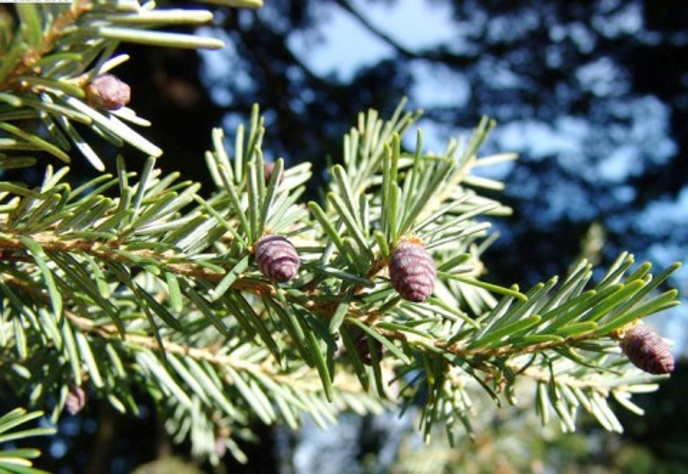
**Depth reading at the spot at (89, 19)?**
The spot at (89, 19) sits 6.7 inches from the camera.

**Depth reading at the immature cone at (412, 271)?**
The immature cone at (412, 271) sits 7.4 inches from the camera.

**Depth reading at the spot at (619, 314)?**
The spot at (619, 314) sits 8.1 inches from the camera.

**Depth reading at the spot at (467, 360)?**
The spot at (467, 360) sits 8.7 inches from the camera.

**Depth reading at the spot at (96, 118)?**
The spot at (96, 118) sits 7.4 inches from the camera.

**Give an estimate of the distance between the immature cone at (412, 271) and the spot at (96, 118).**
The Euclidean distance from the immature cone at (412, 271) to the spot at (96, 118) measures 2.5 inches.

**For the log: distance between the spot at (467, 360) and the spot at (619, 314)?**
From the spot at (467, 360) to the spot at (619, 314) it is 1.3 inches.

